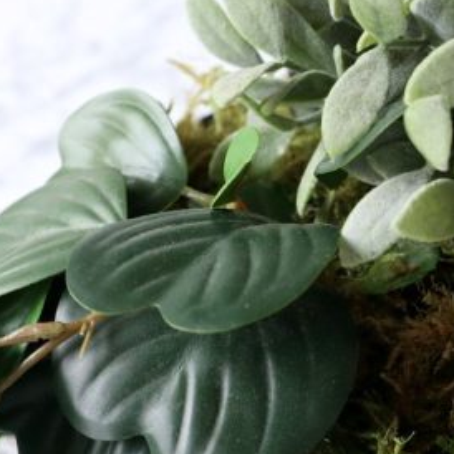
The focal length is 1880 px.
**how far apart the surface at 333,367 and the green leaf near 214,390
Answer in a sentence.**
It comes to 3.5 centimeters.

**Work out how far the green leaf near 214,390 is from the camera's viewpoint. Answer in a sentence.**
I'd say 54.7 centimeters.

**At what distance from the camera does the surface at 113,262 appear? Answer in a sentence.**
The camera is 53.2 centimeters from the surface at 113,262.

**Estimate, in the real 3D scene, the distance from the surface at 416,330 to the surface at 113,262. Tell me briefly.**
About 10.4 centimeters, straight-line.

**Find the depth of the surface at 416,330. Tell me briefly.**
58.9 centimeters or so.

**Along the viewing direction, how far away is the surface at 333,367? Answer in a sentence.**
It's about 55.4 centimeters away.

